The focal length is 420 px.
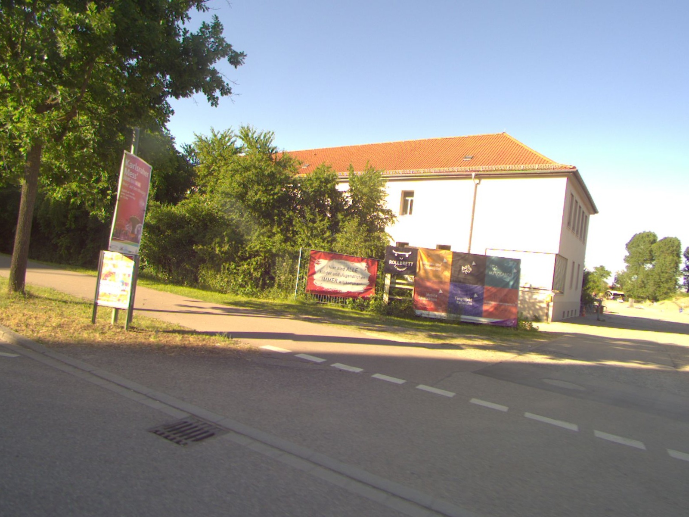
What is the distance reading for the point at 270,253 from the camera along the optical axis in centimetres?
1611

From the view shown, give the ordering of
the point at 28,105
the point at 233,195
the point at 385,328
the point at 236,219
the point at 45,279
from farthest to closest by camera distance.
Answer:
the point at 236,219
the point at 233,195
the point at 45,279
the point at 385,328
the point at 28,105

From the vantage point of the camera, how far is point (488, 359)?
910cm

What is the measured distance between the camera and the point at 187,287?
57.1ft

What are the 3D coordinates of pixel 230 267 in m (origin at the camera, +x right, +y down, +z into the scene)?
(-4.15, 0.30, 15.33)

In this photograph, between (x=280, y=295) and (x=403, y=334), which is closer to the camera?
(x=403, y=334)

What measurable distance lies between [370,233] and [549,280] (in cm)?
1133

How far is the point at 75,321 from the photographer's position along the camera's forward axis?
7.06 metres

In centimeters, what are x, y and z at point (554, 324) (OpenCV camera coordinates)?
(1159, 351, 2368)

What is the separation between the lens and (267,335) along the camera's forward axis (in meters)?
8.39

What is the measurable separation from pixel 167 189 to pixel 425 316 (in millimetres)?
15335

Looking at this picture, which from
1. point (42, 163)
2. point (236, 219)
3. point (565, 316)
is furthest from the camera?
point (565, 316)

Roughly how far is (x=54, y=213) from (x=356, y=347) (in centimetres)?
1709

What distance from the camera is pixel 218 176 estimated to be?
20.6 meters

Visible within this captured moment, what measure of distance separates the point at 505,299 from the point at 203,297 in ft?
35.8

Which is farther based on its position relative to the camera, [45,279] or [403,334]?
[45,279]

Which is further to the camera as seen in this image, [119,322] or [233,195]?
[233,195]

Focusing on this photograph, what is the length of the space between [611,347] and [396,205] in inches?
695

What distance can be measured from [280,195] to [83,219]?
32.7 feet

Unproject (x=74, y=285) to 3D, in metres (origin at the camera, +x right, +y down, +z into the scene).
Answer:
(-7.98, 0.78, 12.35)

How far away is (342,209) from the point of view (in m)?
21.1

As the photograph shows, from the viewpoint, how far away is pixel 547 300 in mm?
24103

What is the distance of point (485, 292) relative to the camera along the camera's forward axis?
1610 cm
